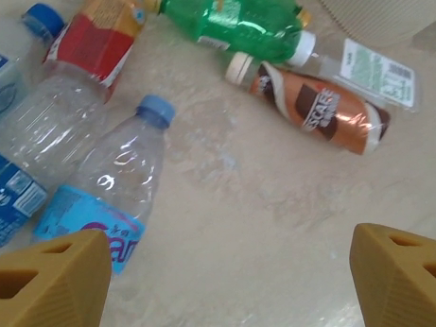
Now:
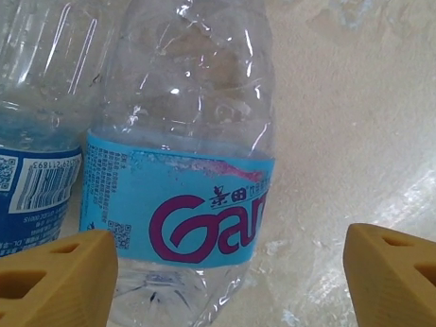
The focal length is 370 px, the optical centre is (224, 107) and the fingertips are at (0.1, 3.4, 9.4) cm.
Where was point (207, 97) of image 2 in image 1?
[125, 185]
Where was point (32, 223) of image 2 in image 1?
[16, 217]
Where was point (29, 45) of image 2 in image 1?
[59, 136]
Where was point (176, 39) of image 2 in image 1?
[120, 155]
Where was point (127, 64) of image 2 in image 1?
[94, 159]
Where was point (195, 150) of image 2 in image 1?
[111, 205]
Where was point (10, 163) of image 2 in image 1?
[27, 181]
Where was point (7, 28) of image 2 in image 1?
[54, 127]
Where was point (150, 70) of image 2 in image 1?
[103, 165]
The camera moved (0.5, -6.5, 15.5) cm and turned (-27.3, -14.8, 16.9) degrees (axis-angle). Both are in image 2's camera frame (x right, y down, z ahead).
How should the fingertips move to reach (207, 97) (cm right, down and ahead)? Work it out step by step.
In image 1: (125, 185)
Lens distortion: small
Corrected for the turn = (125, 185) rotated by (27.3, 14.8, -16.9) degrees = (223, 18)
Shift in y = 18 - 97 = -79 px
Pixels from centre = 18 - 107 = -89 px
Depth = (focal length × move down - pixels from centre × move ahead) / shift = (370 × (-6.5) - (-89) × 15.5) / (-79) = (-2405 - (-1379.5)) / (-79) = -1025.5 / (-79) = 13.0 cm
Right of the camera = (x - centre x) × depth / focal length = (207 - 224) × 13.0 / 370 = -0.6 cm
Down from the camera = (y - centre y) × depth / focal length = (97 - 107) × 13.0 / 370 = -0.4 cm
Offset = (right, down, depth) - fingertips = (-0.6, -0.4, 13.0) - (0.1, 3.4, 9.4) = (-0.7, -3.8, 3.6) cm
Is that point where the fingertips would close? no
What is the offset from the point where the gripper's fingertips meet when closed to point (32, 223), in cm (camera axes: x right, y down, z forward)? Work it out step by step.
In image 1: (16, 217)
Lens distortion: small
Corrected for the turn = (16, 217) rotated by (27.3, 14.8, -16.9) degrees = (145, 72)
Shift in y = 72 - 223 = -151 px
Pixels from centre = 72 - 107 = -35 px
Depth = (focal length × move down - pixels from centre × move ahead) / shift = (370 × (-6.5) - (-35) × 15.5) / (-151) = (-2405 - (-542.5)) / (-151) = -1862.5 / (-151) = 12.3 cm
Right of the camera = (x - centre x) × depth / focal length = (32 - 224) × 12.3 / 370 = -6.4 cm
Down from the camera = (y - centre y) × depth / focal length = (223 - 107) × 12.3 / 370 = 3.9 cm
Offset = (right, down, depth) - fingertips = (-6.4, 3.9, 12.3) - (0.1, 3.4, 9.4) = (-6.5, 0.5, 2.9) cm
Is that point where the fingertips would close? no
